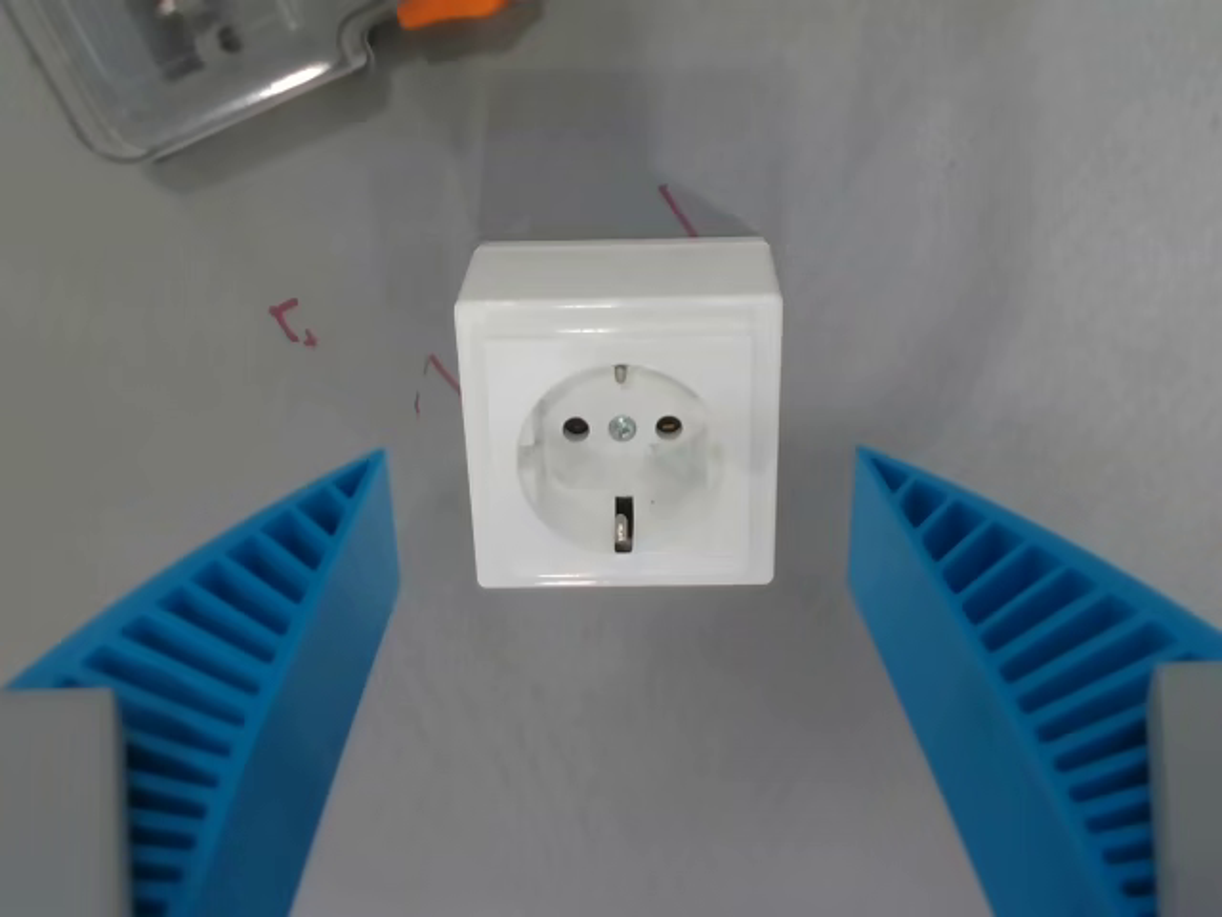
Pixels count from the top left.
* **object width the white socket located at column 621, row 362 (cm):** 5.9
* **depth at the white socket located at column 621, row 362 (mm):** 212
